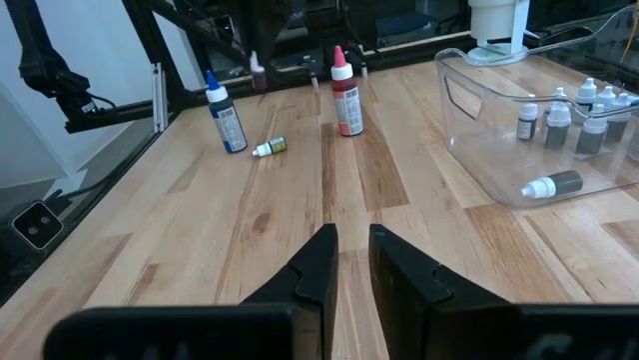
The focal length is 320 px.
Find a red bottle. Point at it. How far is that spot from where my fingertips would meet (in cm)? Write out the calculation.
Where the fingertips would meet: pixel (352, 236), depth: about 10.9 cm
Red bottle: pixel (346, 96), depth: about 43.5 cm
Forward = object depth - fingertip depth = 43.5 - 10.9 = 32.6 cm
Right of the fingertips: about 2.4 cm
Down from the fingertips: about -13.2 cm
Distance = sqrt(forward^2 + right^2 + down^2) = sqrt(32.6^2 + 2.4^2 + (-13.2)^2) = 35.3 cm
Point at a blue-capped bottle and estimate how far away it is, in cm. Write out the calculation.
Location: (227, 119)
Edges: (208, 70), (237, 151)
Span in the image = sqrt((237 - 208)^2 + (151 - 70)^2) = 86 px
Real span: about 12.2 cm
Depth = focal length * real span / span in the image = 320 * 12.2 / 86 = 45.4 cm
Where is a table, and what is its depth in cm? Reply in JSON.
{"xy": [301, 211], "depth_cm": 34.3}
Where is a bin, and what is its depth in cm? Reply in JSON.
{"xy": [499, 150], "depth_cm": 30.0}
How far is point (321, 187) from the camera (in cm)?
37.3
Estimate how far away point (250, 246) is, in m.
0.314
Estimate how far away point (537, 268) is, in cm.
23.4
